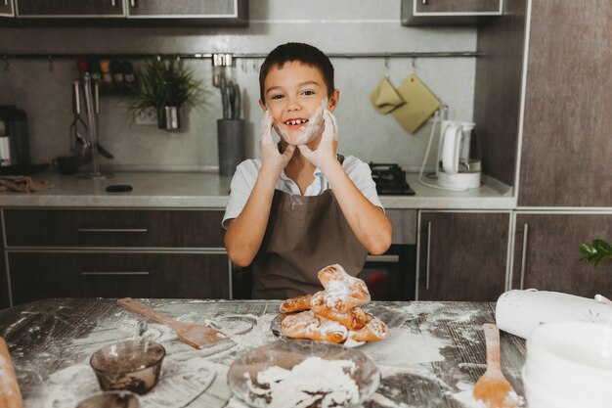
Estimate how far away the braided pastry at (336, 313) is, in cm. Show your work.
Endpoints: (313, 296), (367, 321)
Actual size ≈ 10.0 cm
Size in pixels = √((367 - 313)² + (321 - 296)²) = 60 px
Focal length ≈ 540 px
Depth = focal length × actual size / size in pixels = 540 × 10.0 / 60 = 90.0 cm
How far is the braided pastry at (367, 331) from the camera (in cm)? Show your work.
Endpoints: (354, 341), (385, 323)
Actual size ≈ 5.9 cm
Size in pixels = √((385 - 354)² + (341 - 323)²) = 36 px
Depth = focal length × actual size / size in pixels = 540 × 5.9 / 36 = 88.5 cm
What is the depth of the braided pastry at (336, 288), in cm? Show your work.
Endpoints: (310, 298), (371, 298)
Actual size ≈ 10.3 cm
Size in pixels = 371 - 310 = 61 px
Depth = focal length × actual size / size in pixels = 540 × 10.3 / 61 = 91.2 cm
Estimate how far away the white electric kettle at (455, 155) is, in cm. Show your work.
Endpoints: (457, 120), (457, 190)
Actual size ≈ 29.5 cm
Size in pixels = 190 - 120 = 70 px
Depth = focal length × actual size / size in pixels = 540 × 29.5 / 70 = 227.6 cm
